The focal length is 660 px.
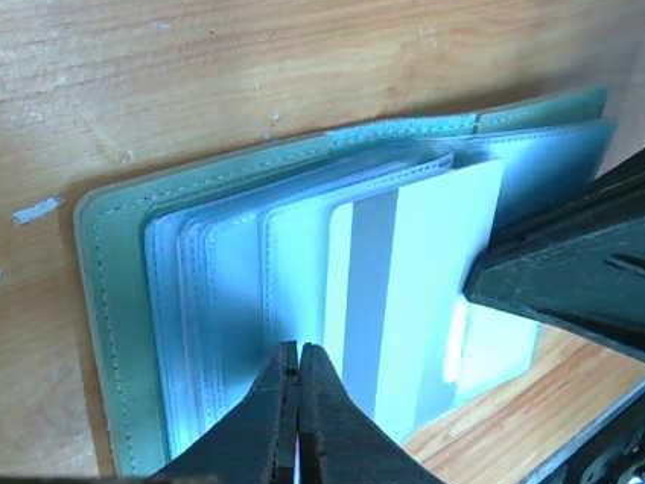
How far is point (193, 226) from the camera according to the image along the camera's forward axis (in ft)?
0.403

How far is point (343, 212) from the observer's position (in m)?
0.143

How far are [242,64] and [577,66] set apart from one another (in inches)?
4.83

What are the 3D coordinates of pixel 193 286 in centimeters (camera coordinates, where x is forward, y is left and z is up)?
(12.8, 2.5, -0.9)

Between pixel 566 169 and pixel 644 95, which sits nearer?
pixel 566 169

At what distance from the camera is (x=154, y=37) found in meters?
0.113

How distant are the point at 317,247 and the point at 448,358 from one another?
70mm

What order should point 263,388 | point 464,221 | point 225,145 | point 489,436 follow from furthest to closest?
point 489,436, point 464,221, point 225,145, point 263,388

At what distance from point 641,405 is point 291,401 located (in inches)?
13.66

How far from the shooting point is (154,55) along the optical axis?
11.5cm

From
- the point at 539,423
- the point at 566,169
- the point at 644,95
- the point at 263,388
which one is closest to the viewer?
the point at 263,388

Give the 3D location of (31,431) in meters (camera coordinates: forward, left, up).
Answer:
(0.126, 0.058, -0.038)

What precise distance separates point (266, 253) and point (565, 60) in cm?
12.0

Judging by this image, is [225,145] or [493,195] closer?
[225,145]

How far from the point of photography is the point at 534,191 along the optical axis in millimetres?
188

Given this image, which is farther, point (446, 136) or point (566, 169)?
point (566, 169)

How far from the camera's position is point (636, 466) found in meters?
0.398

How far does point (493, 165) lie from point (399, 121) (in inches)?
1.05

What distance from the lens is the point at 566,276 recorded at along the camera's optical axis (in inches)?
6.89

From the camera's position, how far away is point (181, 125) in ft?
0.405

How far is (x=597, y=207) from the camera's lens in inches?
6.81

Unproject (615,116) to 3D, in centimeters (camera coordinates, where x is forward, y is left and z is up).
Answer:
(23.3, -10.1, 4.3)

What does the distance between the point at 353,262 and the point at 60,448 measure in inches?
2.94
